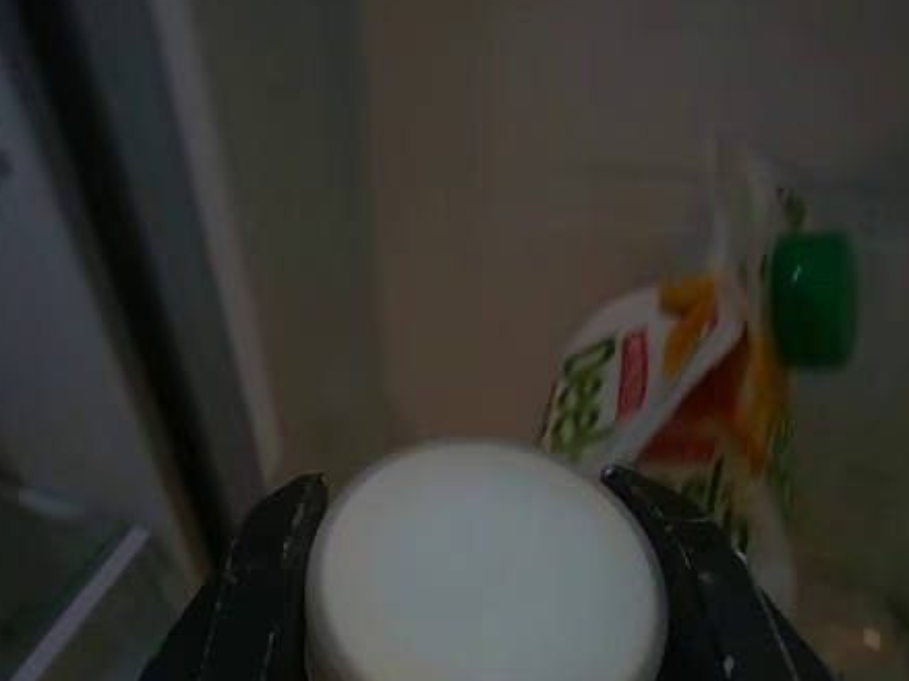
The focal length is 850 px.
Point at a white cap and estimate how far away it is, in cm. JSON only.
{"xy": [485, 605], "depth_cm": 8.0}
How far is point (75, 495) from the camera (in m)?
0.437
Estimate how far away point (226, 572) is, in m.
0.082
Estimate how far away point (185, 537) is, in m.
0.423
